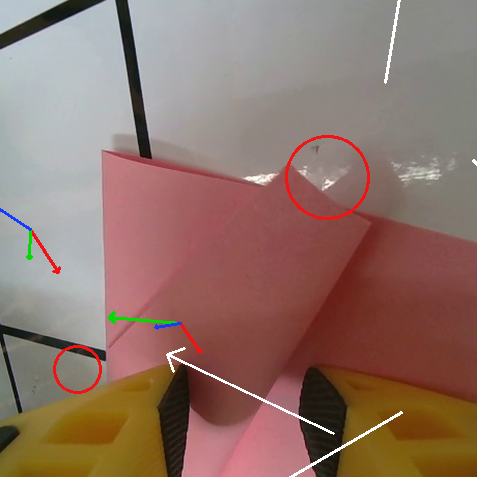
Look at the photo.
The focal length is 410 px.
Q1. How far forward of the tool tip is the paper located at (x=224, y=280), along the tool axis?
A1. 0.4 in

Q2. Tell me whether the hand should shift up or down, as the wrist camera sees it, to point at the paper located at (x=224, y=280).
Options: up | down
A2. up

